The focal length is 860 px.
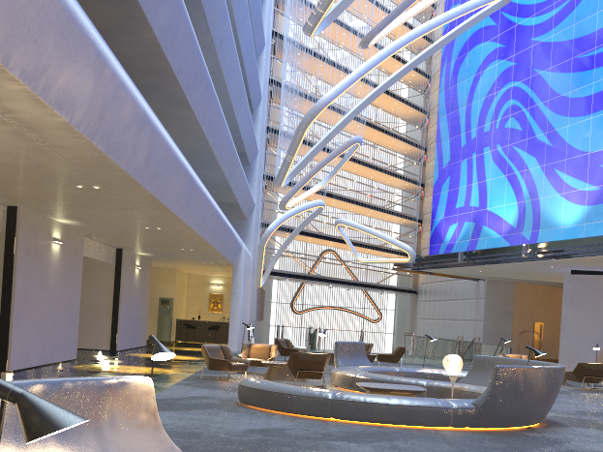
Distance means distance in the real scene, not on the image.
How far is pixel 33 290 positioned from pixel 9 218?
1.94 meters

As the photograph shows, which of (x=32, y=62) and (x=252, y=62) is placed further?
(x=252, y=62)

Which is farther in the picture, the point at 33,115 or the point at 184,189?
the point at 184,189

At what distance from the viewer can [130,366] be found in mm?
21370

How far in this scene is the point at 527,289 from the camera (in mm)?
48847

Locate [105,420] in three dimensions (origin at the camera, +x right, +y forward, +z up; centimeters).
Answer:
(-135, 578, -134)

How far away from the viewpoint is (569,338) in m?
34.7

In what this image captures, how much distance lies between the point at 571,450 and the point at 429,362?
24.5 m

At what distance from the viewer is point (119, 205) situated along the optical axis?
1665cm

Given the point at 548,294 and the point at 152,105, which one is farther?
the point at 548,294

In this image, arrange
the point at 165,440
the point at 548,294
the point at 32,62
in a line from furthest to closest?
the point at 548,294, the point at 32,62, the point at 165,440

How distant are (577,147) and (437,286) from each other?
25.6 m

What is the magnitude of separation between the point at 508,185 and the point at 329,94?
1376cm

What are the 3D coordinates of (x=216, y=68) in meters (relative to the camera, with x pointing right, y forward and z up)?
(-2.70, 27.59, 4.95)

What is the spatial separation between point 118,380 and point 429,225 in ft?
182

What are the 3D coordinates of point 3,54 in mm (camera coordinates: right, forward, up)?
(-2482, 7194, 1421)

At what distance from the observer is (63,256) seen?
21.0 m

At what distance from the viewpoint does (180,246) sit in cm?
2618

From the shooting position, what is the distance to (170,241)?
24.6m

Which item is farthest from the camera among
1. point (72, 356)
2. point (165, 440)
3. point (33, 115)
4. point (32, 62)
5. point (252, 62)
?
point (252, 62)

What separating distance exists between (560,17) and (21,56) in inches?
1202

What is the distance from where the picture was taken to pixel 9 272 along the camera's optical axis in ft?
57.1

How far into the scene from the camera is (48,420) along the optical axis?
2.17 meters
